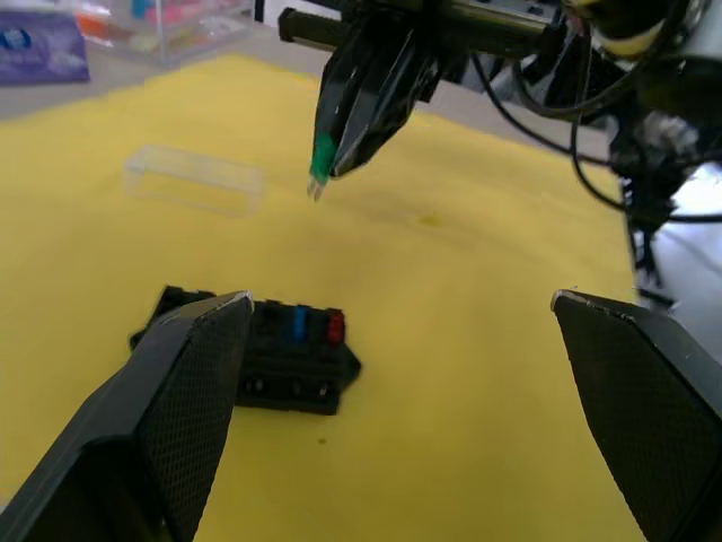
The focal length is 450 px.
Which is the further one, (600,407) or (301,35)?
(301,35)

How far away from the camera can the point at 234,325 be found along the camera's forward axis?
9.0 cm

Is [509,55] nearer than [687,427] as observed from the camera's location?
No

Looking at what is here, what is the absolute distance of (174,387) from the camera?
0.06m

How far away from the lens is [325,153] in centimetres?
15.1

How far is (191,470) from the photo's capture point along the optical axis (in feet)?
0.22

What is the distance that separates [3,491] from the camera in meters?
0.16

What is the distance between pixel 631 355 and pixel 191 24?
2.214 ft

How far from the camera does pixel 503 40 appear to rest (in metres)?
0.17

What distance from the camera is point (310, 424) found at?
0.21 meters

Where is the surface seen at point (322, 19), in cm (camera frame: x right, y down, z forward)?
(-1.8, -11.4, 20.0)

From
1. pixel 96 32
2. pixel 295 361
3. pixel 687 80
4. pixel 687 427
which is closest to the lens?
pixel 687 427

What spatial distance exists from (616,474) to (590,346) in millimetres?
23

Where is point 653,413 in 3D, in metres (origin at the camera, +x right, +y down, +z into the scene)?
(0.045, 0.022, 0.067)

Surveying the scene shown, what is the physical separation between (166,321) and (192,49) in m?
0.64

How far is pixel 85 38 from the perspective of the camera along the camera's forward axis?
0.55 metres

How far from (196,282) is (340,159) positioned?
0.15m

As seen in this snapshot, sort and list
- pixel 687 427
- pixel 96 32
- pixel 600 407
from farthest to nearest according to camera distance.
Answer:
pixel 96 32 > pixel 600 407 > pixel 687 427

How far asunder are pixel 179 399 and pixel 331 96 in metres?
0.13

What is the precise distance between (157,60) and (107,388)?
1.985 ft

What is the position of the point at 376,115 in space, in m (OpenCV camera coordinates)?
(0.005, -0.054, 0.156)

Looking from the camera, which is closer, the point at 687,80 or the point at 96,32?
the point at 687,80

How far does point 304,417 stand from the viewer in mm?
209
